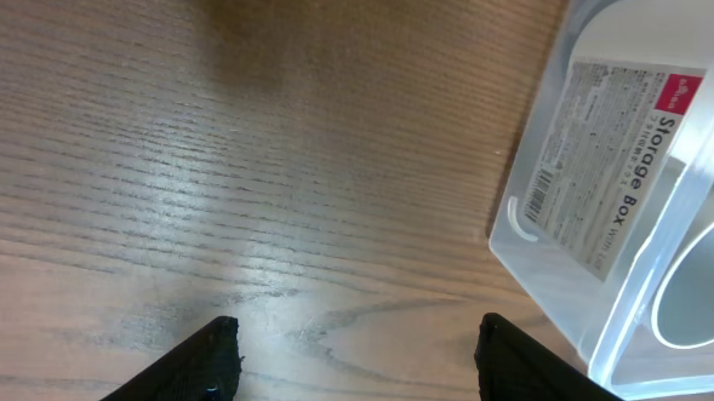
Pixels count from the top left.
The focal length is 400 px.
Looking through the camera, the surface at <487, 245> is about 24.4 centimeters away.
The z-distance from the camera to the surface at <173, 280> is 19.8 centimeters.
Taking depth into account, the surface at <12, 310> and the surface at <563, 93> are 28.5 centimeters apart.
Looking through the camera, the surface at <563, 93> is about 19.4 centimeters away.
